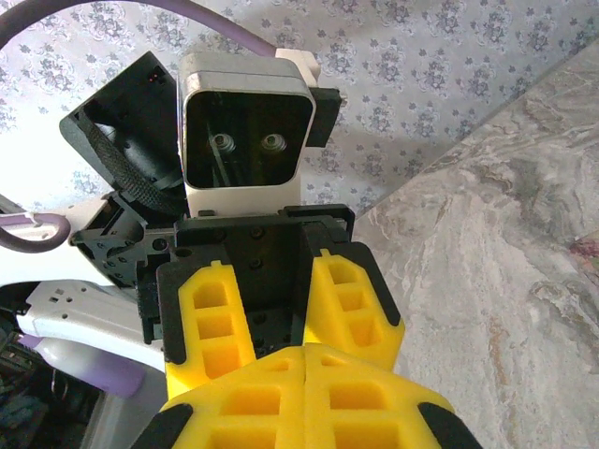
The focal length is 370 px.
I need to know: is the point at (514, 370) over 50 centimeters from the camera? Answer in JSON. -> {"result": false}
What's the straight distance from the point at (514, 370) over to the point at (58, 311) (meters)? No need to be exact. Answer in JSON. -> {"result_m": 0.46}
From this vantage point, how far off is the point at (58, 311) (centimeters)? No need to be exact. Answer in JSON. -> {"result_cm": 38}
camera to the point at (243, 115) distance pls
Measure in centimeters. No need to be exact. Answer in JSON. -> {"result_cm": 12}
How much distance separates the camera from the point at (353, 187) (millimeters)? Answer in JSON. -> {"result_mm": 712}
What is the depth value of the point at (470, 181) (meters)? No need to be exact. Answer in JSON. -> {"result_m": 0.54}
